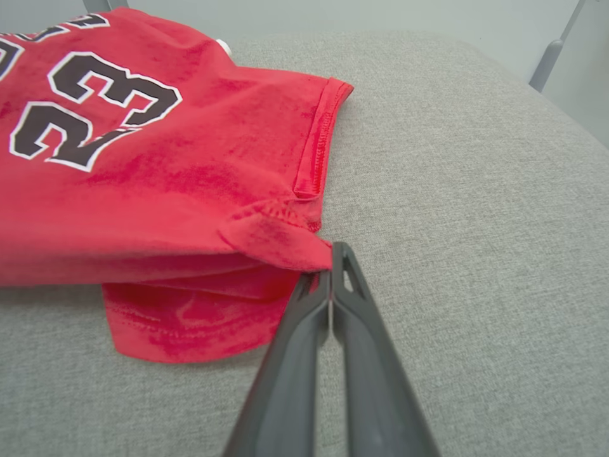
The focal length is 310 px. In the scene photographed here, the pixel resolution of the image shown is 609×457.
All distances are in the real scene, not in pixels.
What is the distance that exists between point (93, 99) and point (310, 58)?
0.654 feet

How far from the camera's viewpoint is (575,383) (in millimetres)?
136

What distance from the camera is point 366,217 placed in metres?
0.183

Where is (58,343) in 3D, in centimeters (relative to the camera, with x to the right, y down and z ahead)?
(-10.8, 5.1, 13.9)

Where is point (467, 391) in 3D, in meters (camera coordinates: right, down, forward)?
(0.073, 0.073, 0.135)

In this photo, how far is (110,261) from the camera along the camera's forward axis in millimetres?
132

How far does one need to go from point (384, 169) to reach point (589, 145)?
0.600ft

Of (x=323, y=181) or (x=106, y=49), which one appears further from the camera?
(x=106, y=49)

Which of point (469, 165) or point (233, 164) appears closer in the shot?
point (233, 164)

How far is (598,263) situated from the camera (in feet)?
0.560

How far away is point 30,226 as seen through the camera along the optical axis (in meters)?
0.135

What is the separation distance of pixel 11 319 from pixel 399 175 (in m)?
0.220

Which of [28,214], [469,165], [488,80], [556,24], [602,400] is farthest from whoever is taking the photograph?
[556,24]

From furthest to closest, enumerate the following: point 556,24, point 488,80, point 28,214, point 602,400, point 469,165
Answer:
point 556,24, point 488,80, point 469,165, point 28,214, point 602,400

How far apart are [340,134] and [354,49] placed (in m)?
0.167

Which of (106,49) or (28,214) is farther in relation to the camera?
(106,49)

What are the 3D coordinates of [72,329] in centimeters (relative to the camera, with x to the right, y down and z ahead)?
(-10.4, 4.5, 14.3)

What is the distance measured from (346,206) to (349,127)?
0.079m

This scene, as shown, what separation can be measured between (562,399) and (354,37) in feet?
1.255

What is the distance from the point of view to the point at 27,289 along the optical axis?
0.499 feet

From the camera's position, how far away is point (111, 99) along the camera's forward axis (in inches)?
8.25

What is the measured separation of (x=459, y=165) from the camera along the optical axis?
21.3cm

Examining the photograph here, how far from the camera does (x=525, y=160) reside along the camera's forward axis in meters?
0.220
